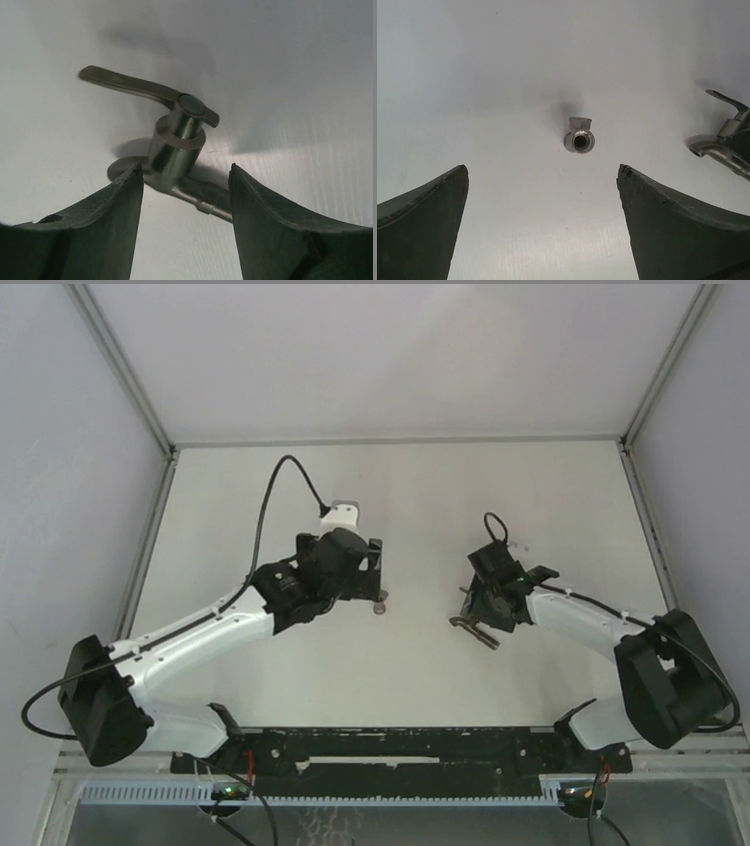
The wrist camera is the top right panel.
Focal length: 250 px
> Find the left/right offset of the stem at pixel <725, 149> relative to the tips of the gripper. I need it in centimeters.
21.9 cm to the right
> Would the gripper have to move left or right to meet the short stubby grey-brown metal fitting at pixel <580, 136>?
right
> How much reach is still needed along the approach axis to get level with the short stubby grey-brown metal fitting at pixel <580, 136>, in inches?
around 3.6 in
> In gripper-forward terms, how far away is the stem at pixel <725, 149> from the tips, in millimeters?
around 101 mm
